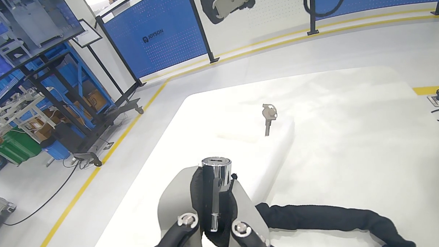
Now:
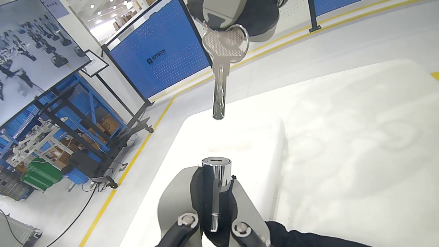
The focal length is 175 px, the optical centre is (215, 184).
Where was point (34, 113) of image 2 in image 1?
[18, 77]
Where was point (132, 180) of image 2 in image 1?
[118, 160]
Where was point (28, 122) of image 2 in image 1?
[10, 89]
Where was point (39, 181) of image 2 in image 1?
[14, 154]
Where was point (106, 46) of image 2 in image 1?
[101, 18]
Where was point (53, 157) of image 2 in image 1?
[32, 128]
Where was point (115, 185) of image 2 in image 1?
[100, 163]
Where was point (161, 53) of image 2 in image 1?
[158, 33]
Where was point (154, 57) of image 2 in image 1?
[150, 36]
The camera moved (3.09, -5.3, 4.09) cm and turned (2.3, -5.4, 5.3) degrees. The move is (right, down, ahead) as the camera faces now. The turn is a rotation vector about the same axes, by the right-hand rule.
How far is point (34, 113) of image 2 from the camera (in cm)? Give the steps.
In image 1: (18, 77)
Lens distortion: too large to triangulate
Depth by eye ~ 224.9 cm
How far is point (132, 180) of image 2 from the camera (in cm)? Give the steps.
In image 1: (118, 160)
Lens distortion: small
Without the rotation = (118, 160) rotated by (-2.3, 5.4, -5.3) degrees = (137, 176)
Parallax in x = 137 - 132 = 5 px, too small to triangulate
Depth by eye ~ 181.3 cm
